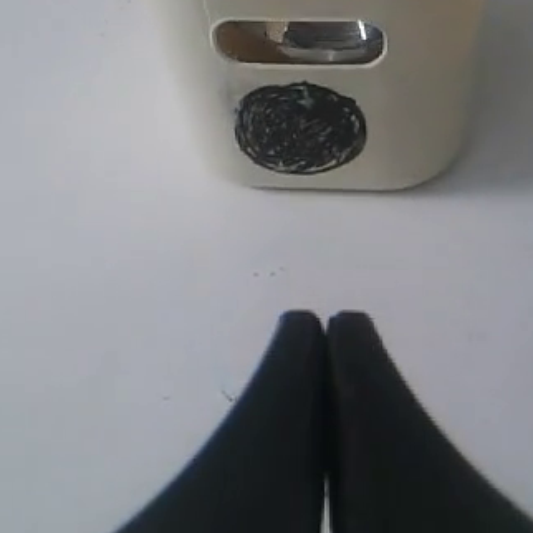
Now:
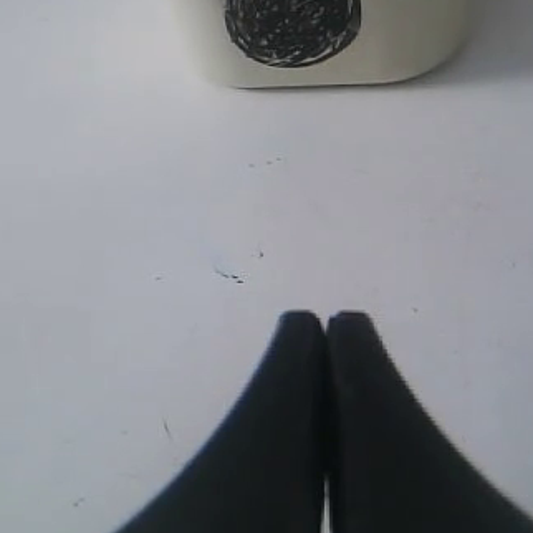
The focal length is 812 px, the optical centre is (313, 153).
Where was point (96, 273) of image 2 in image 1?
[106, 391]
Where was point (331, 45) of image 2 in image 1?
[336, 158]
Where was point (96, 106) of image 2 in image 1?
[105, 195]
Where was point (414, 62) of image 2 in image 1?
[414, 174]
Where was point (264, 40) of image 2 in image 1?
[271, 150]
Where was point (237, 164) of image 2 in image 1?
[241, 273]
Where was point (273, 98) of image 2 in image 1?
[277, 198]
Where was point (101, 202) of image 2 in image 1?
[110, 309]
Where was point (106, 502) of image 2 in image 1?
out of view
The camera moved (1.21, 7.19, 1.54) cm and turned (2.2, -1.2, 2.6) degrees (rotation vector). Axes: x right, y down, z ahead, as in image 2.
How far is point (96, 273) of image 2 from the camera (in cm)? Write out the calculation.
Same point in image 1: (106, 391)
Lens distortion: small
Corrected for the turn = (106, 391) rotated by (-2.2, 1.2, -2.6) degrees = (133, 433)
Shift in y = 433 - 273 = 160 px
Pixels from centre = 433 - 153 = 280 px
Depth = (focal length × move down - pixels from centre × move ahead) / shift = (812 × 7.19 - 280 × 1.54) / 160 = (5838.28 - 431.2) / 160 = 5407.08 / 160 = 33.8 cm
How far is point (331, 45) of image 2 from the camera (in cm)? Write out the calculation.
Same point in image 1: (336, 158)
Lens distortion: small
Corrected for the turn = (336, 158) rotated by (-2.2, 1.2, -2.6) degrees = (354, 188)
Shift in y = 188 - 45 = 143 px
Pixels from centre = 188 - 153 = 35 px
Depth = (focal length × move down - pixels from centre × move ahead) / shift = (812 × 7.19 - 35 × 1.54) / 143 = (5838.28 - 53.9) / 143 = 5784.38 / 143 = 40.5 cm
